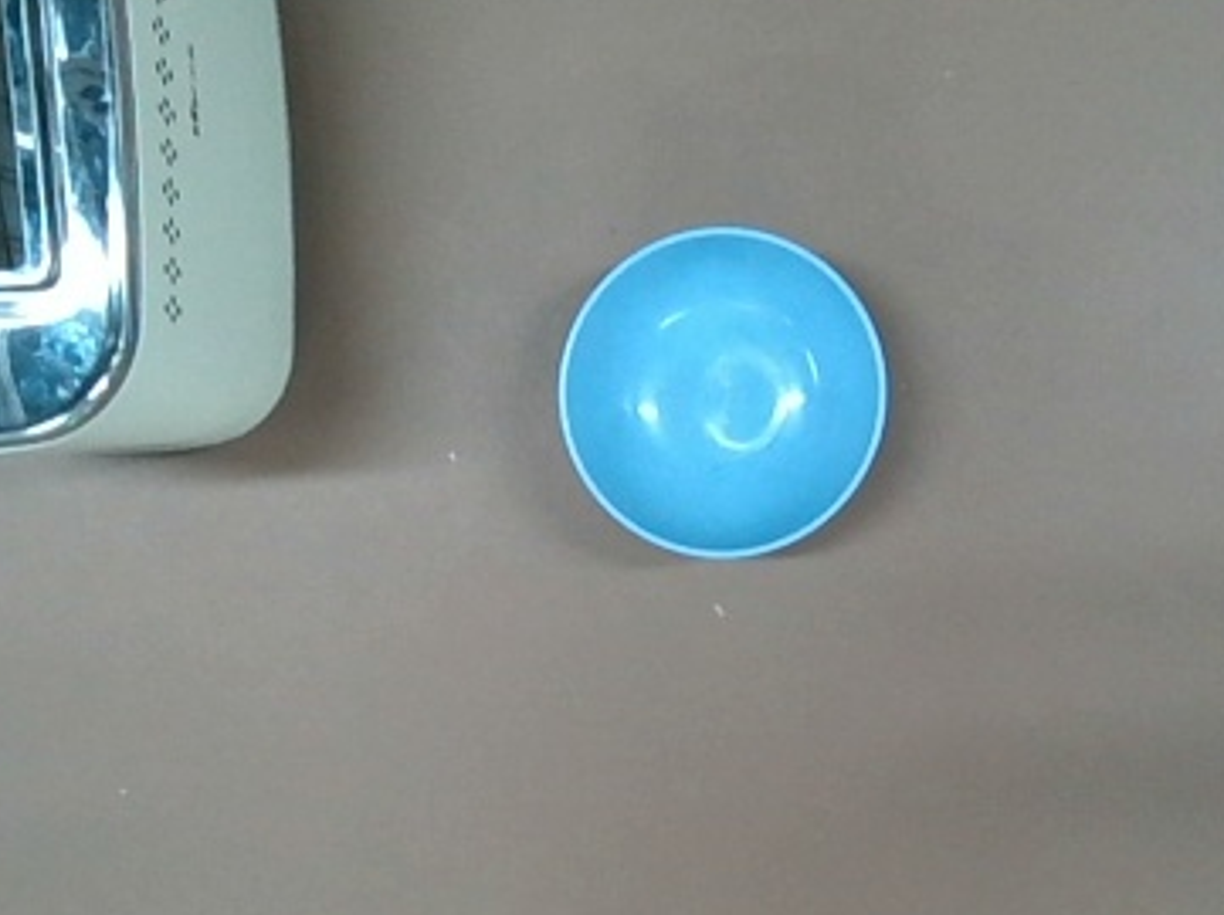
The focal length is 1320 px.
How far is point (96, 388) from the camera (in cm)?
43.6
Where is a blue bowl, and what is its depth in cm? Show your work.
Pixel: (723, 364)
Edges: (723, 228), (723, 557)
Size in the image = 557 - 228 = 329 px
Real size ~ 13.8 cm
Distance = focal length * real size / size in the image = 1320 * 13.8 / 329 = 55.4 cm
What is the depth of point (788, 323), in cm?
56.6
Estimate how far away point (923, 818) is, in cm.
61.7
